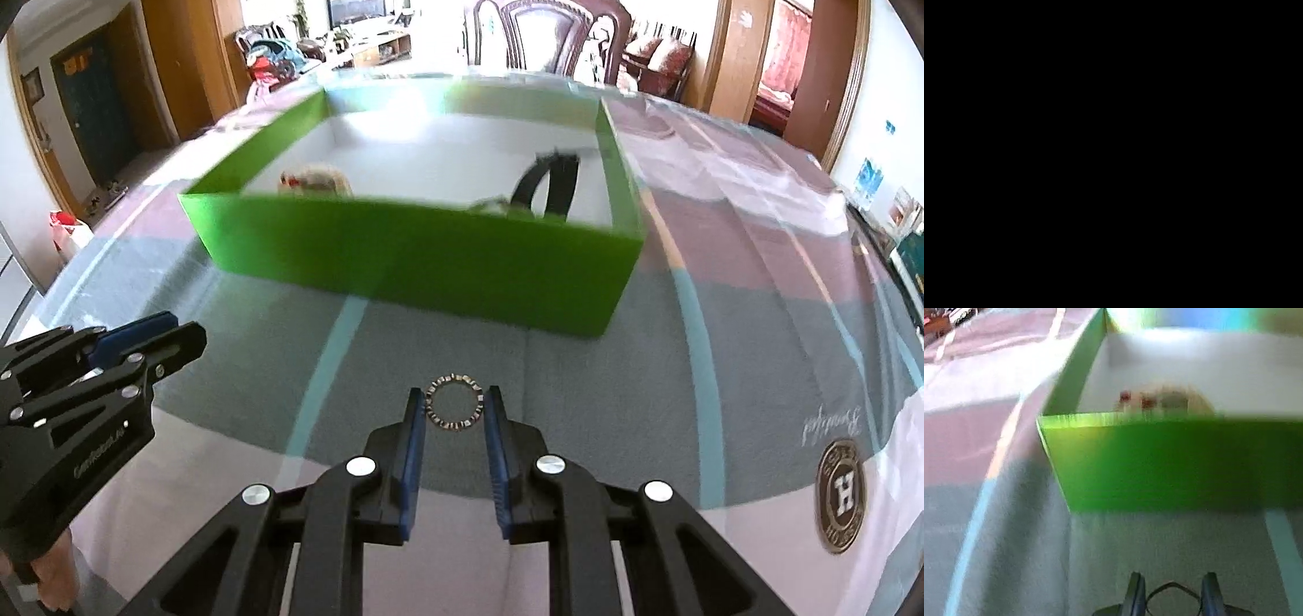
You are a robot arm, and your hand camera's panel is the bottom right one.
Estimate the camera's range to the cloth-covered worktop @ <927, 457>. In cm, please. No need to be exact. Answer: 28 cm, roughly.
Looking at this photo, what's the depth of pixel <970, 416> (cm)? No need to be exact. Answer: 32 cm.
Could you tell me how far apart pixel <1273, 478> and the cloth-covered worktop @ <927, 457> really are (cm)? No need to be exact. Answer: Roughly 29 cm.
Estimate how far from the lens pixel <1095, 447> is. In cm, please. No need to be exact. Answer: Somewhere near 17 cm.
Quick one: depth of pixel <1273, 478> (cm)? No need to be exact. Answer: Depth: 17 cm.
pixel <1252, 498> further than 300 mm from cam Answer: no
